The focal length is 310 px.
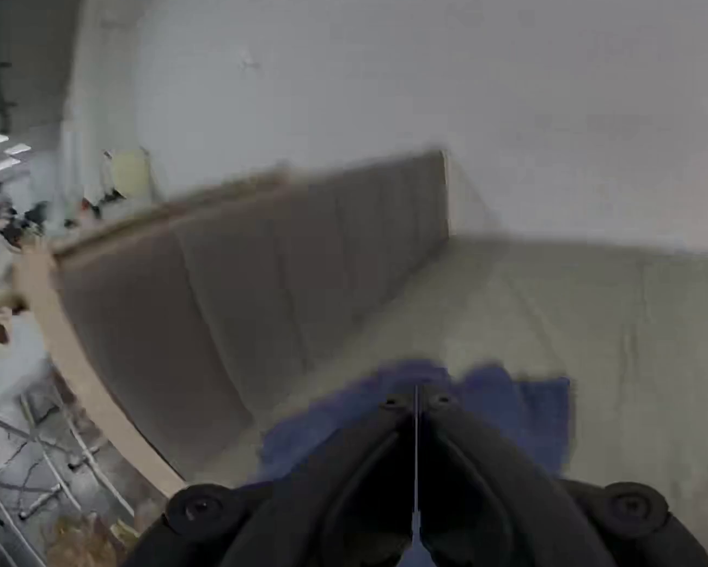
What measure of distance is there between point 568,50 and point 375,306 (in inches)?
40.25

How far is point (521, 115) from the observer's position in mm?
835

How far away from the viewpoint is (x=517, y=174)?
3.076 ft

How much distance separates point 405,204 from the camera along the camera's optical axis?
82.4cm

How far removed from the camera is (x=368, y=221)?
70.0 cm

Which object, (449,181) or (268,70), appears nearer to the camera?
(449,181)

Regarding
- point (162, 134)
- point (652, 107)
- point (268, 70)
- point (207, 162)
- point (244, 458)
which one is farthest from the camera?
point (162, 134)

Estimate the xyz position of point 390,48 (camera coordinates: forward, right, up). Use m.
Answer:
(0.989, 0.106, 0.927)

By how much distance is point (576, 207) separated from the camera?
85.5 centimetres

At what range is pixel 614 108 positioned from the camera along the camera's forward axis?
2.058ft

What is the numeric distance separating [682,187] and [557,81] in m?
0.571

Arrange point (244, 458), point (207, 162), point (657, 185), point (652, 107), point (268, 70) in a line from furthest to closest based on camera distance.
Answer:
point (207, 162), point (268, 70), point (657, 185), point (652, 107), point (244, 458)

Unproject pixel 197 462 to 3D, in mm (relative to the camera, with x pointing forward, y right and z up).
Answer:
(404, -254, -278)

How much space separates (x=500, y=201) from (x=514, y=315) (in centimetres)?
58.6

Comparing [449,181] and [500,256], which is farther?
[449,181]

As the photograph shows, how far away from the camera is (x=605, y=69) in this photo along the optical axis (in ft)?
1.917

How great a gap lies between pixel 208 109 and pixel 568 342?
237.7 centimetres

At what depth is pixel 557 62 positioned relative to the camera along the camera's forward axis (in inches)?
26.58

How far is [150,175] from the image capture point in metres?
2.789

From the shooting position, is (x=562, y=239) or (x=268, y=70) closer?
(x=562, y=239)

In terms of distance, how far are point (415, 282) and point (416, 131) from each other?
0.637 m

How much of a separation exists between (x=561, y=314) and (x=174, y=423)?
0.743m

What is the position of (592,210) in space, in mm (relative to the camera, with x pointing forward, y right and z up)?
(821, 812, 241)
